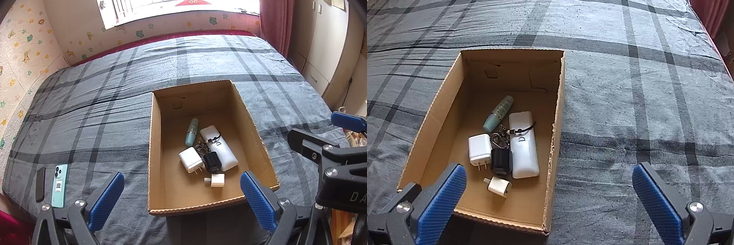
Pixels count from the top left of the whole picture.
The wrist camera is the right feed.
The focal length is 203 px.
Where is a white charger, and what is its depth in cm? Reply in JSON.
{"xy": [480, 149], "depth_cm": 34.4}
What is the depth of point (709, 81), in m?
0.453
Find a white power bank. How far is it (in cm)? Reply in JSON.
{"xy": [524, 145], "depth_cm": 35.4}
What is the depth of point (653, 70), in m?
0.486
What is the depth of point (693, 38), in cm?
56.7
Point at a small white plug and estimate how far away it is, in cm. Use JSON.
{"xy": [499, 186], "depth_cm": 30.4}
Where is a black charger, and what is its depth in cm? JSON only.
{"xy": [501, 161], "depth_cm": 31.9}
